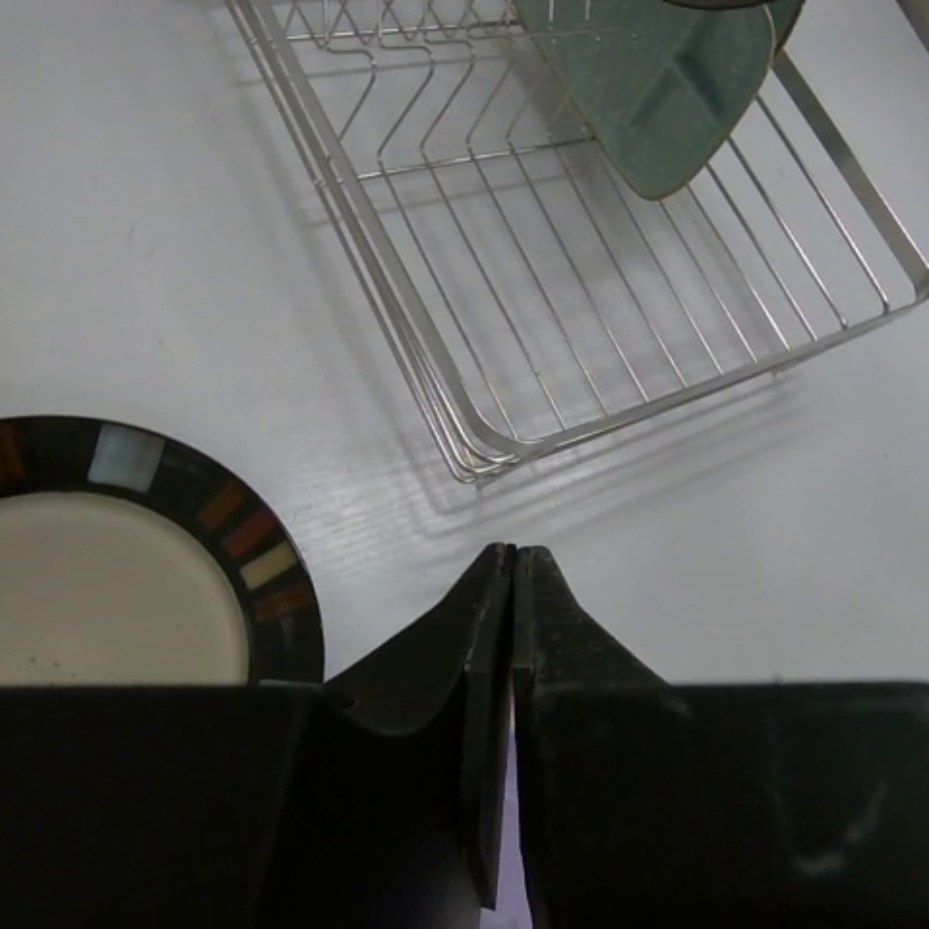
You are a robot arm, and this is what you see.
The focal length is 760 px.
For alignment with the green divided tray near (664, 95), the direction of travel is right.
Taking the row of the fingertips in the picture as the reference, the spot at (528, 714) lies below it.
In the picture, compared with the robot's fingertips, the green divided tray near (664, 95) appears higher.
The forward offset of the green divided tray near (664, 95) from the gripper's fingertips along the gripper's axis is 0.379 metres.
